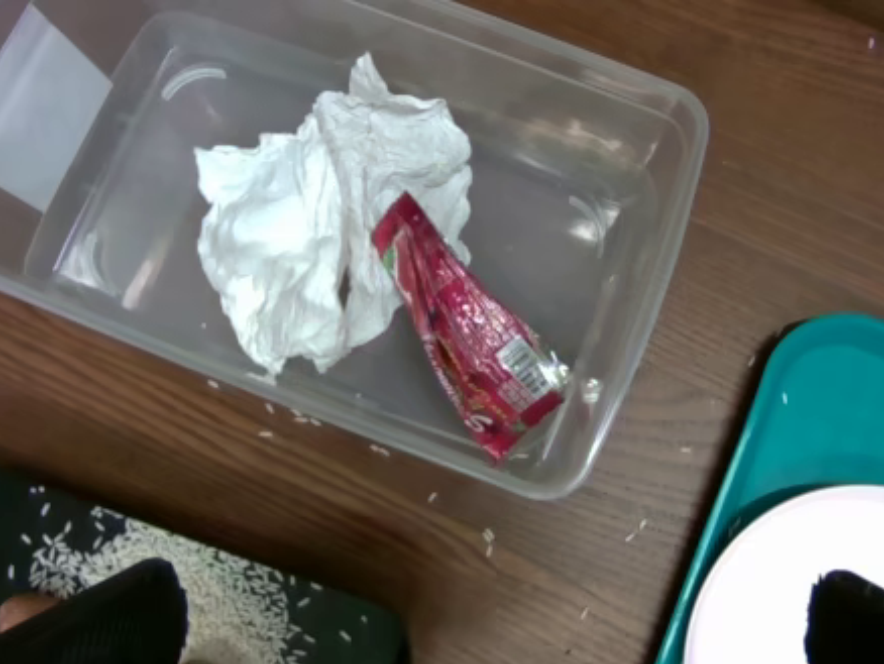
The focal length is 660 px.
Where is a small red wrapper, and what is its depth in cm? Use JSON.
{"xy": [503, 380], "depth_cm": 34.3}
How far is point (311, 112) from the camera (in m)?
0.355
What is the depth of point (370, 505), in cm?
35.3
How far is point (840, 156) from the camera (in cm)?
39.1
